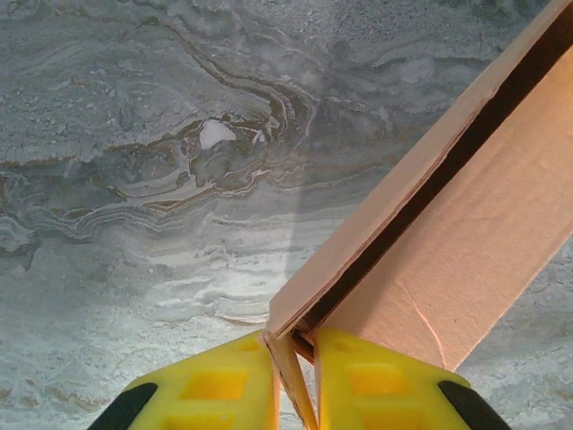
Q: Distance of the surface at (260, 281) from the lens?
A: 201 millimeters
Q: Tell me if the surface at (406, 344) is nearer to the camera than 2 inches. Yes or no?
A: no
